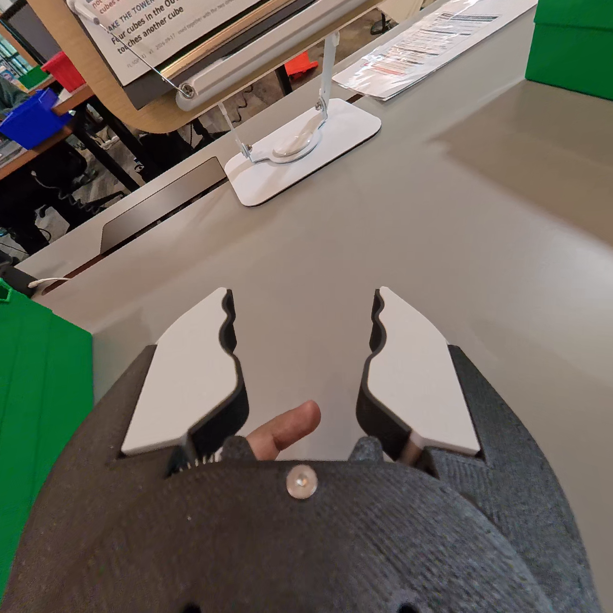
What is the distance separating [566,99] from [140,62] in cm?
41.9

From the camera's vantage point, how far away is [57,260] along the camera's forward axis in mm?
484

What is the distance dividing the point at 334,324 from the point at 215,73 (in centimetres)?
25.0

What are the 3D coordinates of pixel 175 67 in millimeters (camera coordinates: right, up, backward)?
(-116, 211, -227)

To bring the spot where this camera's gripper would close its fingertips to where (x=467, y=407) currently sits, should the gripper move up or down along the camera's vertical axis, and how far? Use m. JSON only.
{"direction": "down", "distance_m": 0.036}

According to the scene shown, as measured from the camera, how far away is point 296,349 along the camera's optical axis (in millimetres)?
228

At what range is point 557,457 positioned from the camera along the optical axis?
141 millimetres

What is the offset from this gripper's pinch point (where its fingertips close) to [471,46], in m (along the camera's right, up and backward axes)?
(0.243, 0.372, -0.233)

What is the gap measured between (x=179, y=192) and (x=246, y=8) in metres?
0.30

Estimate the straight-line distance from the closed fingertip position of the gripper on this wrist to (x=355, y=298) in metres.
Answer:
0.10

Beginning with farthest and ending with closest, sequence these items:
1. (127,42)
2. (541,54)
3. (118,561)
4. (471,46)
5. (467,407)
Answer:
(471,46) → (541,54) → (127,42) → (467,407) → (118,561)

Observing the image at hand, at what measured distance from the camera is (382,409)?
6.8 cm

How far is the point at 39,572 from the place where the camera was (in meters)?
0.04

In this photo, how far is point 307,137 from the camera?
0.38 meters

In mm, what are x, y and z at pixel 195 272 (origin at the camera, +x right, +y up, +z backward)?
(-142, 44, -330)

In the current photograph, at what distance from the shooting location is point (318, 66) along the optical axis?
2.43 meters

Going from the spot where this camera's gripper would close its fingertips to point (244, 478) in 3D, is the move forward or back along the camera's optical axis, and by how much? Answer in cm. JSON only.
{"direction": "back", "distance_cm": 9.4}

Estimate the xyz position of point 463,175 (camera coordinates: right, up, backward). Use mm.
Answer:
(161, 134, -264)

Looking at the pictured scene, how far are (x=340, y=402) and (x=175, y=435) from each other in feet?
0.49

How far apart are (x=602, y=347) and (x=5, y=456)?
39.7 centimetres

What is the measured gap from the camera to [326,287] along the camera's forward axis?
0.822ft

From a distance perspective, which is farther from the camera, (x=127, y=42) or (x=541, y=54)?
(x=541, y=54)

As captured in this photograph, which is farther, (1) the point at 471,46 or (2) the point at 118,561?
(1) the point at 471,46

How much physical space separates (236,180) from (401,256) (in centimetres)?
30.1

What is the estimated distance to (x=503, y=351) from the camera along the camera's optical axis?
0.17 metres

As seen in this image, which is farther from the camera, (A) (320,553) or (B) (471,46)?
(B) (471,46)

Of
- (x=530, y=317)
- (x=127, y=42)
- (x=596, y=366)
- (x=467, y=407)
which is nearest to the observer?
(x=467, y=407)
